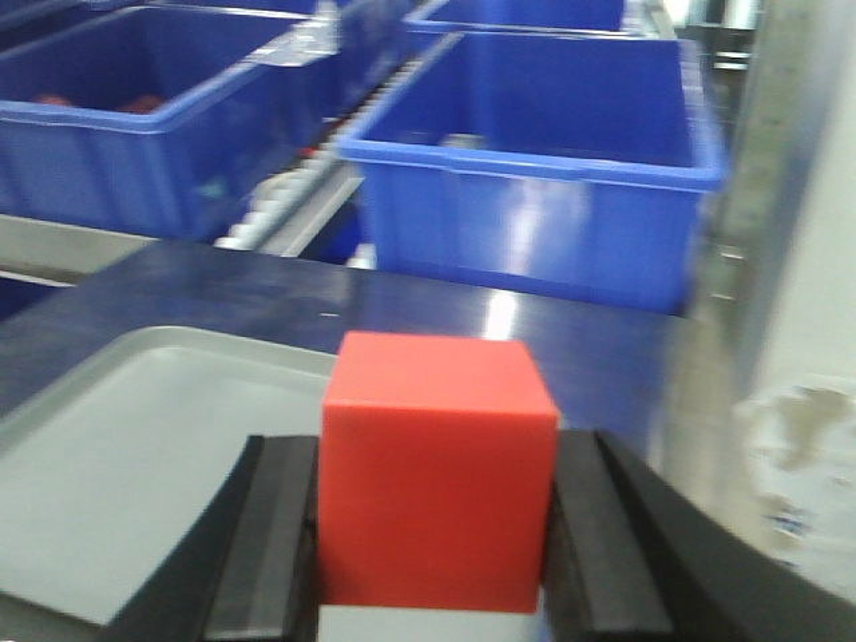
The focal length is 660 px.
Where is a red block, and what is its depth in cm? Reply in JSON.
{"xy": [436, 467], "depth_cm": 9.6}
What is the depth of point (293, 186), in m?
0.95
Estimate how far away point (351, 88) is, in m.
1.23
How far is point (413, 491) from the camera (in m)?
0.10
